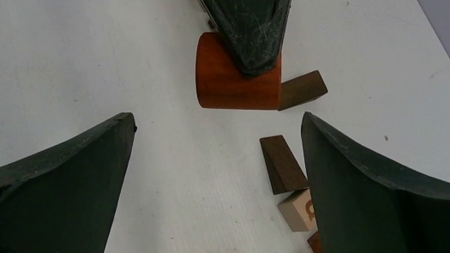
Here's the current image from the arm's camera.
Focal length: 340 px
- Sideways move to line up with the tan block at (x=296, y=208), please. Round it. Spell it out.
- seven centimetres right
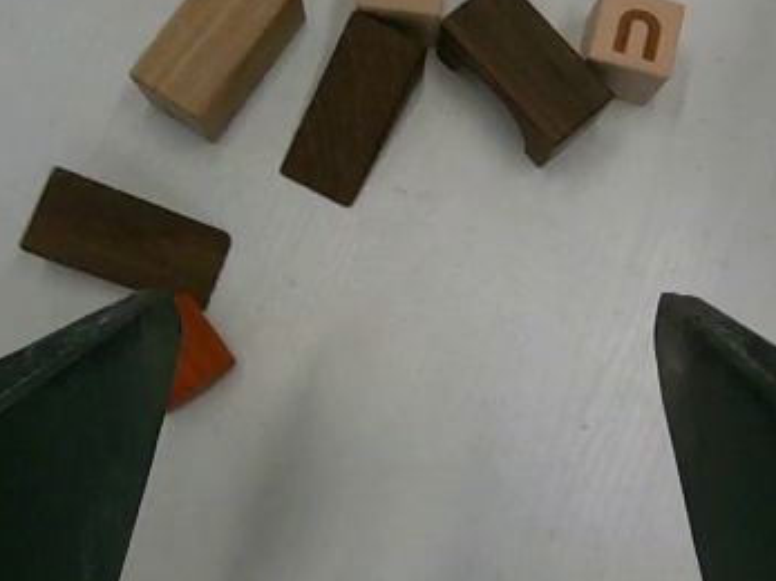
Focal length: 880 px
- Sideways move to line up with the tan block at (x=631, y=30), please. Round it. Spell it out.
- seven centimetres right
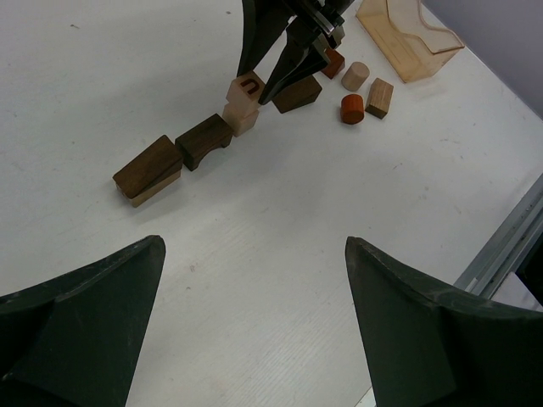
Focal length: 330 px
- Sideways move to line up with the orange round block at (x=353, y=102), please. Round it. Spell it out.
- twelve centimetres right
